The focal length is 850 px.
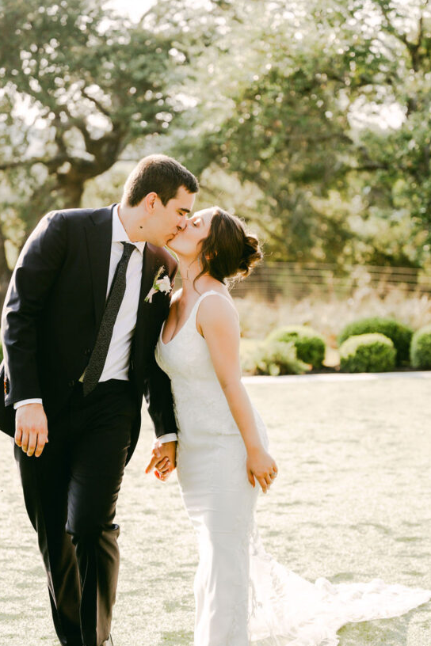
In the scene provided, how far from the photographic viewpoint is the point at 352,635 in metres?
3.58

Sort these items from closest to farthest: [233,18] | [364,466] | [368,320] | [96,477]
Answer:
1. [96,477]
2. [364,466]
3. [368,320]
4. [233,18]

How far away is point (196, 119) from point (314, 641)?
1805cm

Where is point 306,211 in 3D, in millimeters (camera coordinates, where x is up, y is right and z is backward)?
(3005, 2449, -22950)

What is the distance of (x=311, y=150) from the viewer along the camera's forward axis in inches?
762

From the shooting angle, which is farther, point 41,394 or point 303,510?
point 303,510

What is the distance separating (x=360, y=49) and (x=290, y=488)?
12.9 m

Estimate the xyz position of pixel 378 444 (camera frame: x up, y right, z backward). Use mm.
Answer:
(-1142, 1529, -7996)

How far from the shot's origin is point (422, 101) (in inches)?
669

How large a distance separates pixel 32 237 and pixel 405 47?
53.2 feet

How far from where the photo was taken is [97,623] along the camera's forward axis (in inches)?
117

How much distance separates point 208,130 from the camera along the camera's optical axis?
18963 mm

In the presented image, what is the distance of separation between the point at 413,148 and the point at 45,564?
48.7 feet

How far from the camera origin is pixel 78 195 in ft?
77.6

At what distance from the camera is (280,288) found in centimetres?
2059

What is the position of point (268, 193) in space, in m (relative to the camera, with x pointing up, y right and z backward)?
(3.25, 1.34, -21.30)

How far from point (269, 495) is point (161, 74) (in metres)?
16.4

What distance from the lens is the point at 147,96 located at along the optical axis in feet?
72.3

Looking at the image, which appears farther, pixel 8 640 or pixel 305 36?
pixel 305 36

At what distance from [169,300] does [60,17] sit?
62.9 feet

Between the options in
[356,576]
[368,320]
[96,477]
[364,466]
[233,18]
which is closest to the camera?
[96,477]

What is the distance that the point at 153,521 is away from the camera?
542 centimetres

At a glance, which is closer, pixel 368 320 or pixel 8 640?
pixel 8 640
